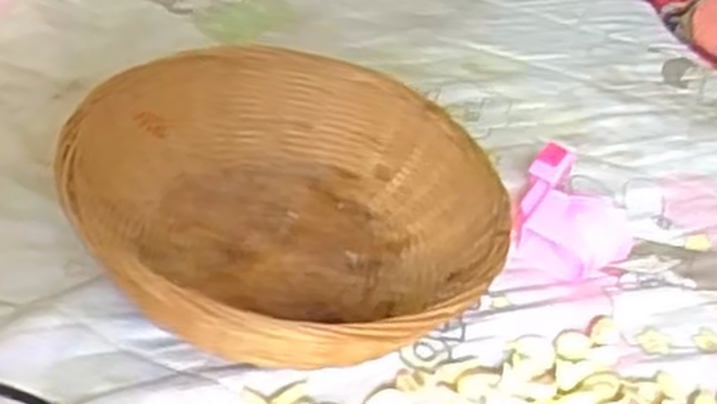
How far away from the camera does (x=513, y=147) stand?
73.8 cm

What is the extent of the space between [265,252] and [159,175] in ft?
0.28

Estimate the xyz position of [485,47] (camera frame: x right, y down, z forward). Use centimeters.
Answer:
(10.5, -12.8, 84.7)

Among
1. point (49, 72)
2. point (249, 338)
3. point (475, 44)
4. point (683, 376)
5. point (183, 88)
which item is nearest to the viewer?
point (249, 338)

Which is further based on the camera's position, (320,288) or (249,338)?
(320,288)

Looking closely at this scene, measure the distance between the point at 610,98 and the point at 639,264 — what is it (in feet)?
0.62

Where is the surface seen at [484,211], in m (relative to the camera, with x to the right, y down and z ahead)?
(0.075, 0.005, 0.610)

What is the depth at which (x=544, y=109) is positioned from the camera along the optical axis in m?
0.78

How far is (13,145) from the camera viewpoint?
26.10 inches

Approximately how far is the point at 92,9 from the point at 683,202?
48.0 centimetres

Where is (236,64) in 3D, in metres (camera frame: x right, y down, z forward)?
(-0.079, -0.090, 0.664)

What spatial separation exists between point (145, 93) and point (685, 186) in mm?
386

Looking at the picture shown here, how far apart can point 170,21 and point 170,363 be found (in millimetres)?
376

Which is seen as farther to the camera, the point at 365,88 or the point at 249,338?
the point at 365,88

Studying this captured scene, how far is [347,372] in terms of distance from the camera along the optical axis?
548 millimetres

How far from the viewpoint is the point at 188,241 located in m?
0.61

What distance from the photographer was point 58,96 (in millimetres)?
717

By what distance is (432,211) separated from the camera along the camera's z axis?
2.132ft

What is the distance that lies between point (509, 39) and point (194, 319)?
0.47 meters

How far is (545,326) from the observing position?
60.2 cm

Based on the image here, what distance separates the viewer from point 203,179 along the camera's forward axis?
0.65 m

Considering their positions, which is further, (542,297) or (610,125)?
(610,125)

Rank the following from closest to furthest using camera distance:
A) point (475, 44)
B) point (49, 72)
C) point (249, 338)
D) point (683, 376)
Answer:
point (249, 338)
point (683, 376)
point (49, 72)
point (475, 44)
